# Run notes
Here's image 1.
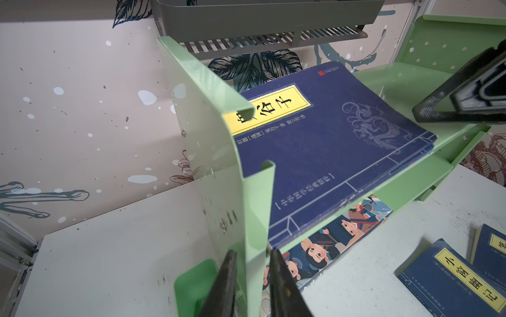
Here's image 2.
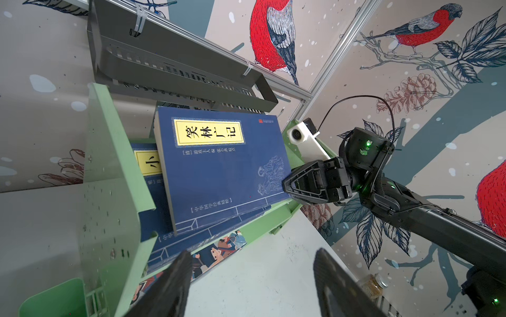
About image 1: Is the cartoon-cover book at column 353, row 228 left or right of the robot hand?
right

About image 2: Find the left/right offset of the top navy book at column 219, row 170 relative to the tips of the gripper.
1.4in left

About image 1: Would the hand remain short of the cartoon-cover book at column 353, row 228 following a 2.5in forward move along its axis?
yes

